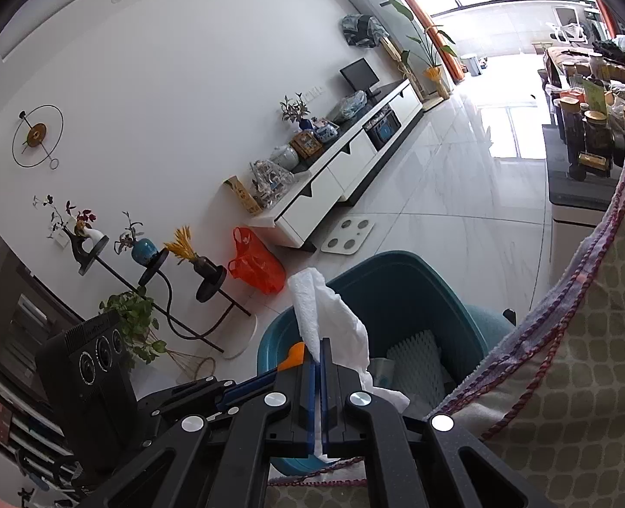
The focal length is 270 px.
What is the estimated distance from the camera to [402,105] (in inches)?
78.22

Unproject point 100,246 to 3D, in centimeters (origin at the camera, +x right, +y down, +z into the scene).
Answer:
(-102.3, -6.7, 98.1)

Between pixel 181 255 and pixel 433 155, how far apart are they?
66.75 inches

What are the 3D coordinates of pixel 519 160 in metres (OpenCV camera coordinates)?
(1.160, -0.562, 1.096)

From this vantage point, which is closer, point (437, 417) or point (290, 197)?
point (437, 417)

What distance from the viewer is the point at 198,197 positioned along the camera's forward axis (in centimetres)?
147.5

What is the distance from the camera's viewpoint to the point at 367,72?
2.040 m

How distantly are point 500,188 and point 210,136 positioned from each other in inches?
65.80

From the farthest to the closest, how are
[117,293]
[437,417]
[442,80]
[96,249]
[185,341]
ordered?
[442,80] > [185,341] > [117,293] > [96,249] > [437,417]

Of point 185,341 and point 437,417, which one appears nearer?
point 437,417

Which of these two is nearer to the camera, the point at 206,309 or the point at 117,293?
the point at 117,293

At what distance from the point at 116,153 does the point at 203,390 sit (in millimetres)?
1597

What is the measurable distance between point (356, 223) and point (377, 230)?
0.195 meters

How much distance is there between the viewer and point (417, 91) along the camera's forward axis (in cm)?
222.6

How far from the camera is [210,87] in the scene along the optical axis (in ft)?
4.620

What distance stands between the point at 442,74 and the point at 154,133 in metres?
2.749

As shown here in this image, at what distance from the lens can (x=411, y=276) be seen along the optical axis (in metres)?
0.249

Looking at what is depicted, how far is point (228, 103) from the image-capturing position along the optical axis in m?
1.495

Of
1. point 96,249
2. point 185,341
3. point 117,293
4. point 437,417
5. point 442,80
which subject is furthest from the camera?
point 442,80

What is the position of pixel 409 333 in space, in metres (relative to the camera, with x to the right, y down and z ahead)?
(0.121, 0.097, 0.304)

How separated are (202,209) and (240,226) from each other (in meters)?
0.270

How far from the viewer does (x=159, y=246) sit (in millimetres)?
1362

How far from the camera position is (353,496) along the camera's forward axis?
0.076 m
